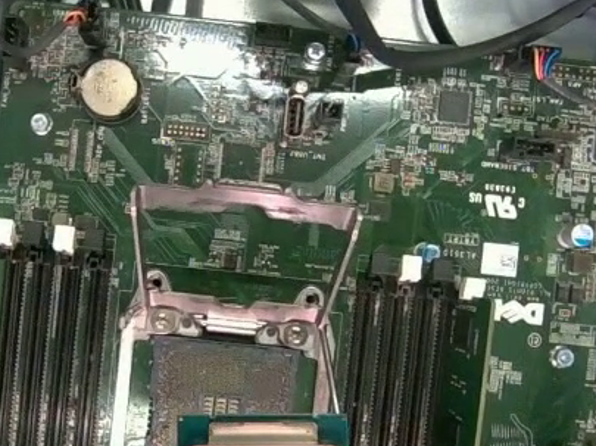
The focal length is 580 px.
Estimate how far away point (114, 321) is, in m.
0.209
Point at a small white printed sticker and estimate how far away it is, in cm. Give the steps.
Pixel: (499, 256)
Opposite edges: (481, 258), (516, 261)
Size in the image = √((516 - 481)² + (261 - 258)²) = 35 px
Actual size ≈ 1.3 cm
Distance = focal length × actual size / size in the image = 580 × 1.3 / 35 = 21.5 cm
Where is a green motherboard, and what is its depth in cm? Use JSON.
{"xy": [240, 167], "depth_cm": 21.0}
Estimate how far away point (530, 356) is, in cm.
21.1
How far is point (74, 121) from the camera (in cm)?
21.0
